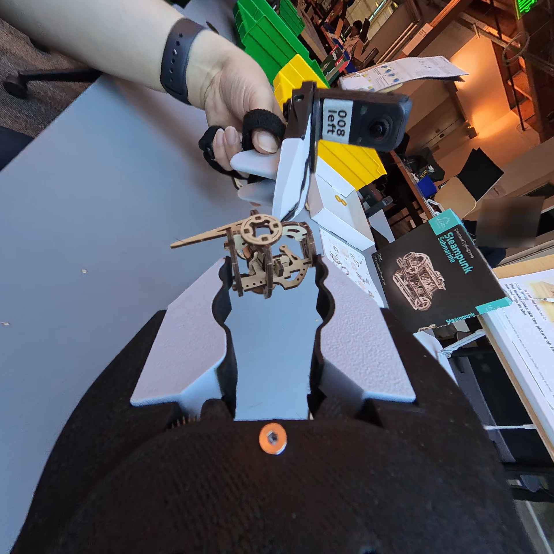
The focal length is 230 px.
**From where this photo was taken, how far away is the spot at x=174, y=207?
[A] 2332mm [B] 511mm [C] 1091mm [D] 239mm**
D

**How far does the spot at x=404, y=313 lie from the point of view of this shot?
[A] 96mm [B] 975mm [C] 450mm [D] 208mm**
C

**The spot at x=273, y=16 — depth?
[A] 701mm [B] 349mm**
A

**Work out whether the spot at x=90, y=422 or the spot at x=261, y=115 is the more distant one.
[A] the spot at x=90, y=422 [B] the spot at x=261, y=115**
B

